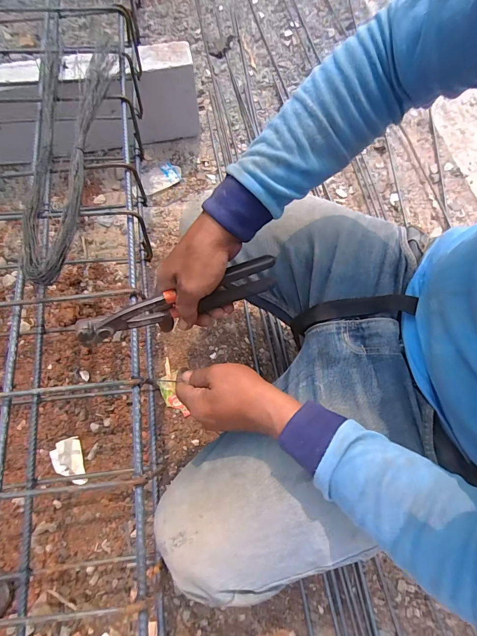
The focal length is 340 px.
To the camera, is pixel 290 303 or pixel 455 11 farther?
pixel 290 303

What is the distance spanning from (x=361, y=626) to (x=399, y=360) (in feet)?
1.63

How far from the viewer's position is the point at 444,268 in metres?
0.36

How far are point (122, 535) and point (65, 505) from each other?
0.12m

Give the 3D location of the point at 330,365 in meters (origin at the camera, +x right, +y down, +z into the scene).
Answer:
(0.107, 0.055, 0.393)

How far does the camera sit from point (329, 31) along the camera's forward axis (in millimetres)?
1062

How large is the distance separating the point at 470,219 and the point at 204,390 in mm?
802

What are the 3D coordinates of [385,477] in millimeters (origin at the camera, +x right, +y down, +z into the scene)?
(119, 129, 275)

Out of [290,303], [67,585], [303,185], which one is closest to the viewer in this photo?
[303,185]

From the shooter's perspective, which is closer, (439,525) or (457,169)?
(439,525)

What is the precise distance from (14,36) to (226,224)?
4.232ft

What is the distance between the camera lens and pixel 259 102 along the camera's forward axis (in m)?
0.97

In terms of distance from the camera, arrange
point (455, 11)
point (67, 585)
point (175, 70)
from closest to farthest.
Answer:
1. point (455, 11)
2. point (67, 585)
3. point (175, 70)

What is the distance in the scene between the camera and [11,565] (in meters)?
0.57

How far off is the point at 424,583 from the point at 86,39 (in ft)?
4.99

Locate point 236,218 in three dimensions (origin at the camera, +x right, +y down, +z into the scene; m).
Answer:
(-0.002, -0.094, 0.319)

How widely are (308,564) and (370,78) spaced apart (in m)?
0.46

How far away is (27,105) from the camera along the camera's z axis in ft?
2.41

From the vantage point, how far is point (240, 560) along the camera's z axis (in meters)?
0.34

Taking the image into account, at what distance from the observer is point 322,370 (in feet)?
1.30

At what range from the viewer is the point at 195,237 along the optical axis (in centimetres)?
32.3

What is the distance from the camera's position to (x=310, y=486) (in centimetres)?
34.4

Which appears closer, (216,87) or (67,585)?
(67,585)
